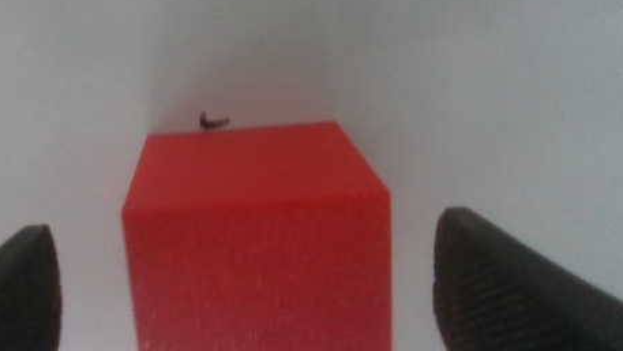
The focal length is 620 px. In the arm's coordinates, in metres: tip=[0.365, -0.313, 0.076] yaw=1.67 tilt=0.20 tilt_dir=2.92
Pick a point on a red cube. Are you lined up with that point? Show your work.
Red cube: pixel (256, 235)
Where the gripper would land: (260, 256)
Error right in the image ≈ -0.001 m
Error up in the image ≈ 0.007 m
Image right, in the arm's axes = (cos(yaw), sin(yaw)) = (cos(1.67), sin(1.67)) = (-0.099, 0.995)
Image up, in the arm's axes = (-sin(yaw), cos(yaw)) = (-0.995, -0.099)
Move = error right × image right + error up × image up = -0.001 × (-0.099, 0.995) + 0.007 × (-0.995, -0.099) = (-0.007, -0.002) m
New position = tip + move = (0.365, -0.313) + (-0.007, -0.002) = (0.358, -0.315) m
Length of the move = √((-0.007)² + (-0.002)²) = 0.007 m
Lined up (within 0.02 m)? 0.007 < 0.02, so yes
